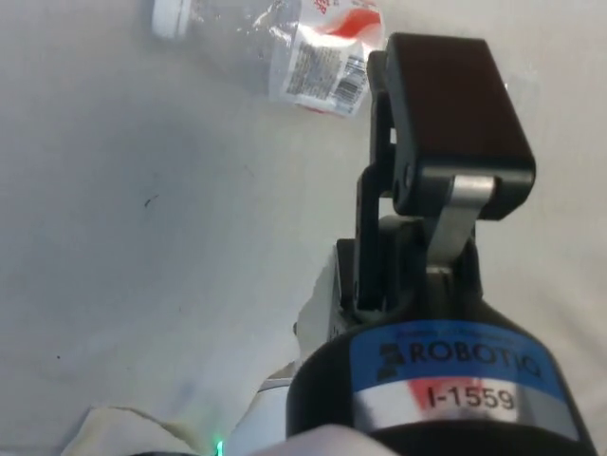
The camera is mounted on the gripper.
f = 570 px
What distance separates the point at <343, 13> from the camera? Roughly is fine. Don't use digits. Three hundred eleven millimetres
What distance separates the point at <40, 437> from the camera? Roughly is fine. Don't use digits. Six hundred thirty-eight millimetres
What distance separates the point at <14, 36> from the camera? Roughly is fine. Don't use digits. Three hundred fifty millimetres
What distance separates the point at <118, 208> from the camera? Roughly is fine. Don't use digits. Four hundred forty-two millimetres
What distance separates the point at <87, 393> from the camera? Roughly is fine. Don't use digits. Five hundred ninety-four millimetres
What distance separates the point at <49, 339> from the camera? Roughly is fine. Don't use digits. Five hundred thirty-four millimetres
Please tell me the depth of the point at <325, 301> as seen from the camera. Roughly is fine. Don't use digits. Five hundred thirty-one millimetres
